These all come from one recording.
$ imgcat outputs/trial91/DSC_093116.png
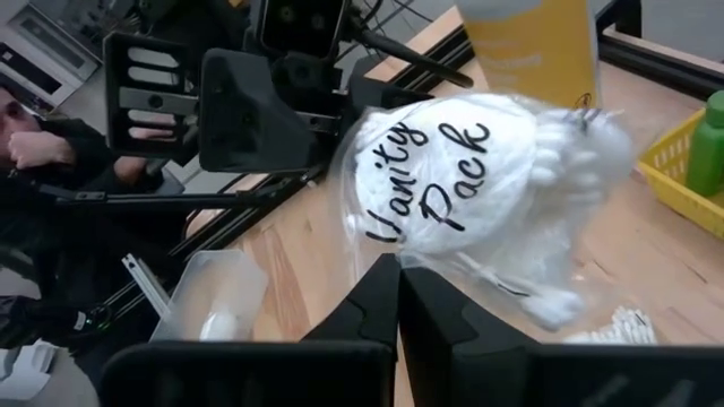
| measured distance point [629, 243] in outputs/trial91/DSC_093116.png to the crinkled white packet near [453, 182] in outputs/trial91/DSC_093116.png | 31.0 cm |
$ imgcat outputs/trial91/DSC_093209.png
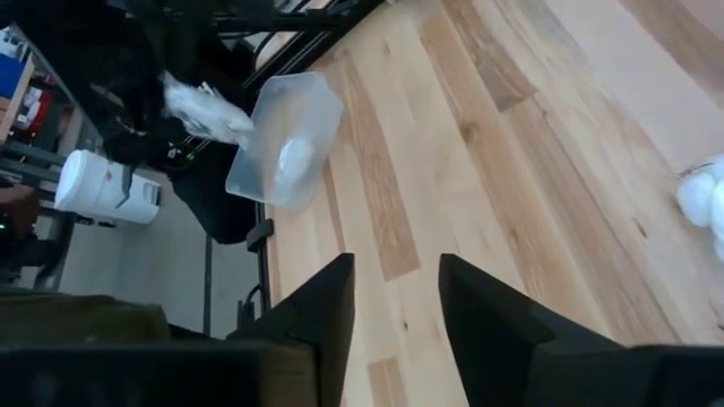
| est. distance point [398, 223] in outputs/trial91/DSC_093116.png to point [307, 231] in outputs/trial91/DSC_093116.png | 47.6 cm |
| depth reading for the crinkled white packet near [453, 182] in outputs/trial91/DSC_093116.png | 10.7 cm |
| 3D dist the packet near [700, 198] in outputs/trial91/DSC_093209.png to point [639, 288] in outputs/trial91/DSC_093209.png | 7.2 cm |
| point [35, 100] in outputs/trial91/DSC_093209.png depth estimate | 296.4 cm |
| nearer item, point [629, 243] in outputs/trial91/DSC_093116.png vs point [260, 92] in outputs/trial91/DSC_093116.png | point [260, 92] in outputs/trial91/DSC_093116.png |
